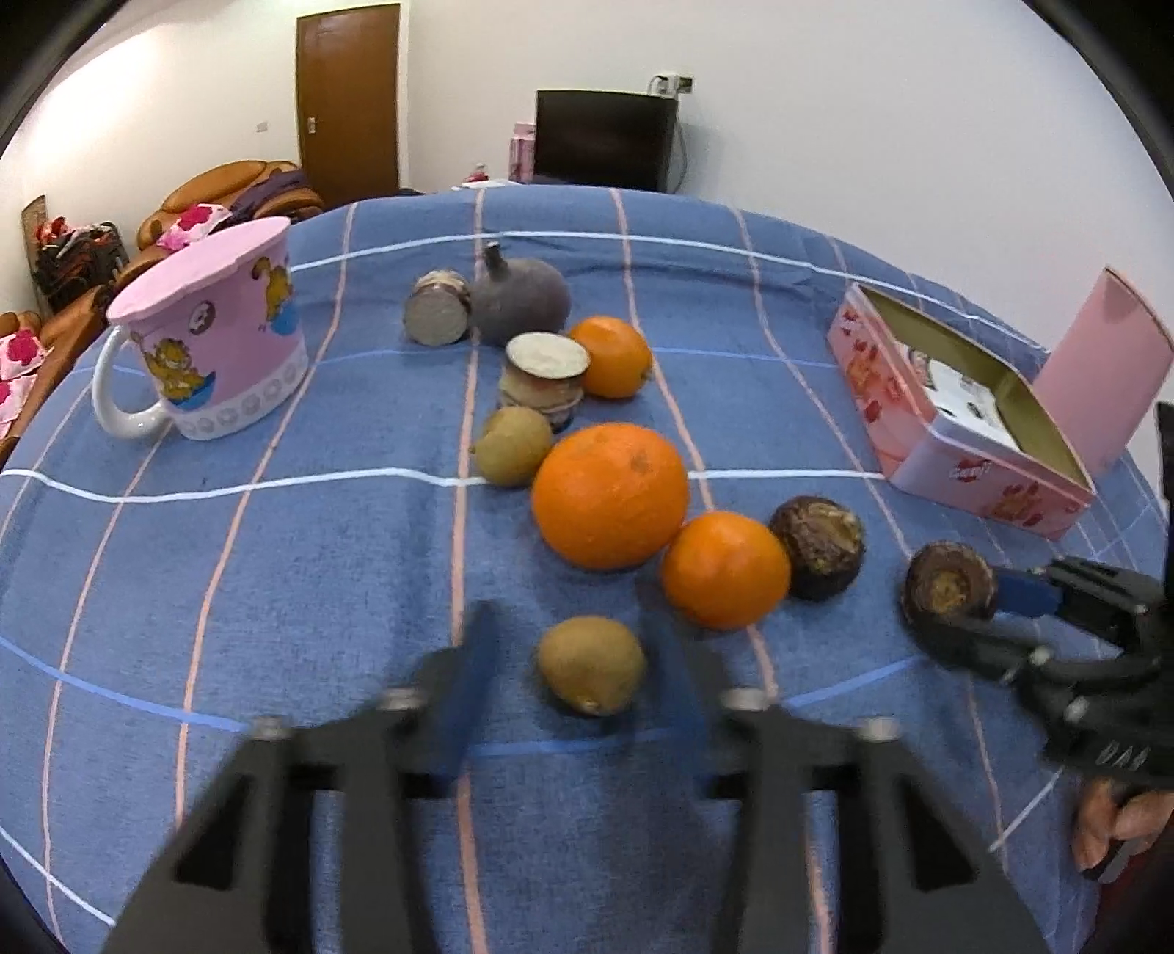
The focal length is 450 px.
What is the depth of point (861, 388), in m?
0.216
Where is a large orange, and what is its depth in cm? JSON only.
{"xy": [608, 494], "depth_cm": 11.5}
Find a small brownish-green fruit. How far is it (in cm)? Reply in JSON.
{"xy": [592, 663], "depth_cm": 10.0}
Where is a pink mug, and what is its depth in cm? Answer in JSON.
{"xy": [213, 330], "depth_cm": 13.0}
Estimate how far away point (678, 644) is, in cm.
9.9
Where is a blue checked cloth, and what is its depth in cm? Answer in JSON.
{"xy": [220, 587], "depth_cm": 11.5}
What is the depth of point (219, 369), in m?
0.143
